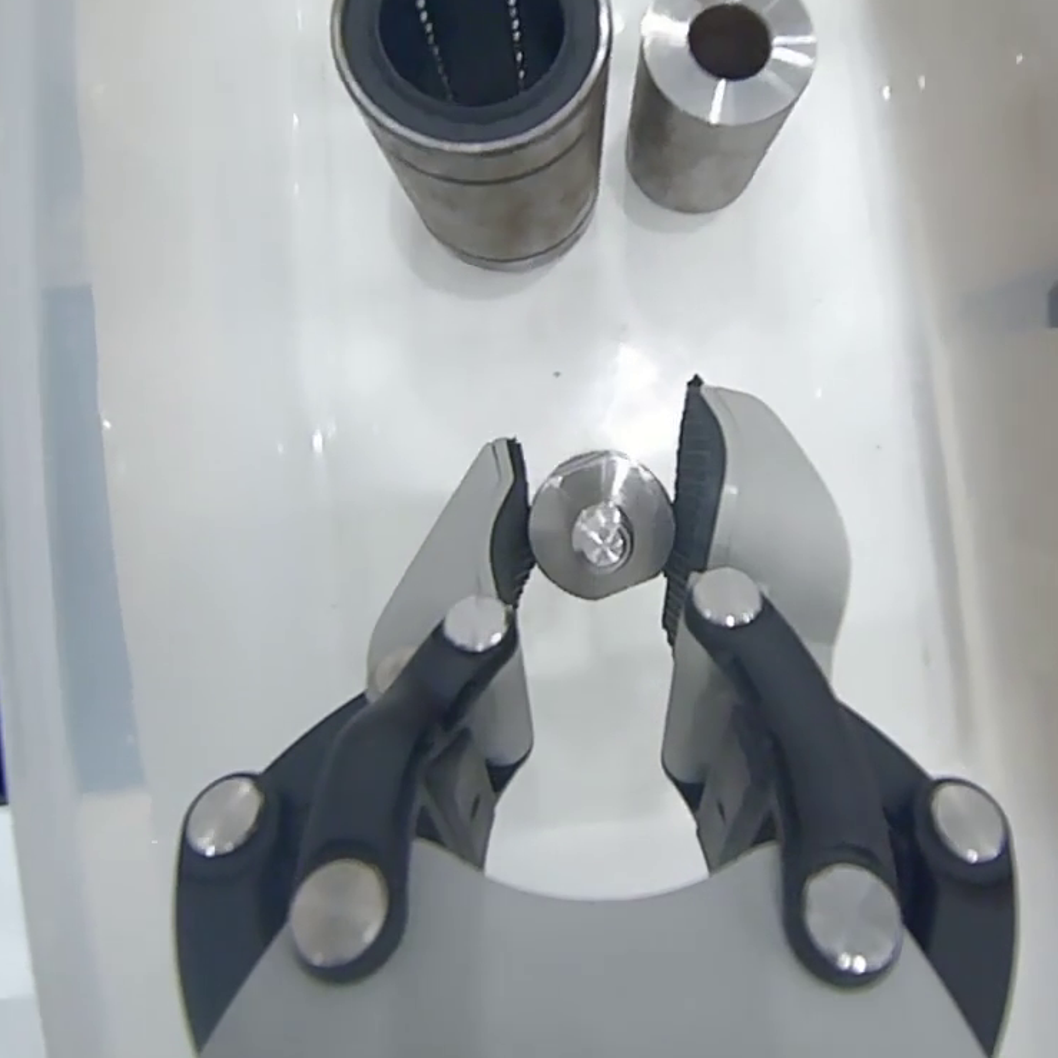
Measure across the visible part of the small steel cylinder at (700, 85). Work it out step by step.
Real size ≈ 3.5 cm
Opposite edges: (637, 77), (798, 98)
Size in the image = √((798 − 637)² + (98 − 77)²) = 162 px
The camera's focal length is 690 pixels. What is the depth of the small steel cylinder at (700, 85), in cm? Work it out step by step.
Distance = focal length × real size / size in the image = 690 × 3.5 / 162 = 14.9 cm
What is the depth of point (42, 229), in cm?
9.1
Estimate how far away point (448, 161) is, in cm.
12.7
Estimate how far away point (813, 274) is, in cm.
19.7
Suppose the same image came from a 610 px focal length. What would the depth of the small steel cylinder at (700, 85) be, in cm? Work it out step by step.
Distance = focal length × real size / size in the image = 610 × 3.5 / 162 = 13.2 cm
